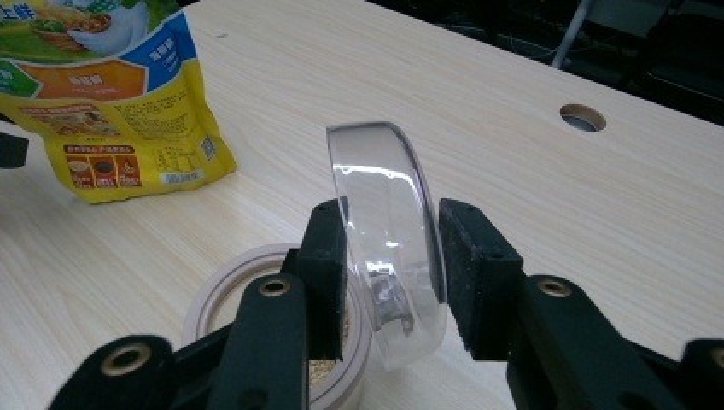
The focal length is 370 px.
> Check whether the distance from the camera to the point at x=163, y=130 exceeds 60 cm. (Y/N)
N
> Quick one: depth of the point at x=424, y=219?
About 9.5 cm from the camera.
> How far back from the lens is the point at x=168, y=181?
Close to 30.6 cm.
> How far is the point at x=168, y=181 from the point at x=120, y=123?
Straight line: 6.0 cm.
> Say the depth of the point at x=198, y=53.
Maybe 46.5 cm.
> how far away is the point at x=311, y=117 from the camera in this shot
Close to 39.4 cm.
